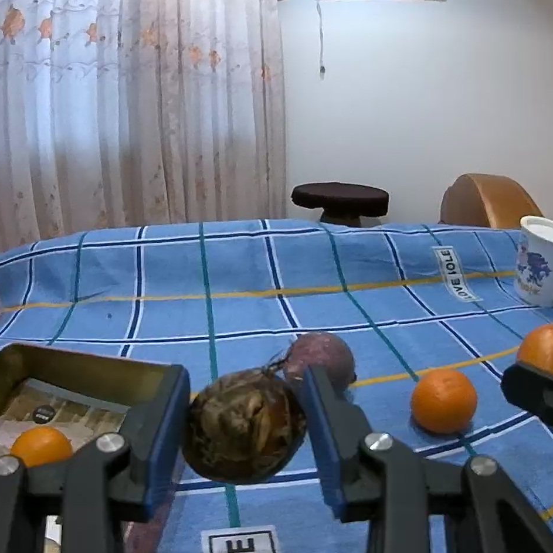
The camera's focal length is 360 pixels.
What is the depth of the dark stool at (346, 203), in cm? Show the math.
Real span ≈ 59.0 cm
Opposite edges: (291, 197), (388, 209)
Apparent span = √((388 − 291)² + (209 − 197)²) = 98 px
Distance = focal length × real span / apparent span = 360 × 59.0 / 98 = 216.7 cm
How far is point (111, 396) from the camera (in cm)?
22.9
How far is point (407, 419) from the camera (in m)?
0.216
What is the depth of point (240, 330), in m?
0.333
